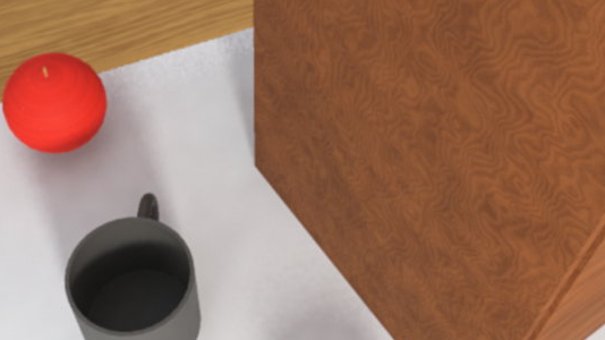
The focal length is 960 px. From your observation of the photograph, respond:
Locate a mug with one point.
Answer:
(135, 294)

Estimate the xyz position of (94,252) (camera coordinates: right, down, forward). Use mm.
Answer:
(-151, 59, 700)

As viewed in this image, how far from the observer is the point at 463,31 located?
43.6 cm

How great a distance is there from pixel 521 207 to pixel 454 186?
0.06 meters

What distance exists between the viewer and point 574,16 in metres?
0.37

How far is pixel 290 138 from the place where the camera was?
705mm

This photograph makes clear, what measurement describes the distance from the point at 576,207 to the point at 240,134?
0.44 metres

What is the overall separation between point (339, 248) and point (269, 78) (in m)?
0.15

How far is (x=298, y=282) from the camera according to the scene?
0.76 metres

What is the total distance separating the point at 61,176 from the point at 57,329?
13.4 centimetres

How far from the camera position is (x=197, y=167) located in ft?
2.66

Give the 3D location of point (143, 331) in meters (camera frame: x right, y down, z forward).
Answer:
(-0.106, 0.107, 0.646)

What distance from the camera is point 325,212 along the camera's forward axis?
0.72 meters

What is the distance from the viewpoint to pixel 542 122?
0.42 meters

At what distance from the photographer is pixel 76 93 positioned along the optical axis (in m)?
0.76
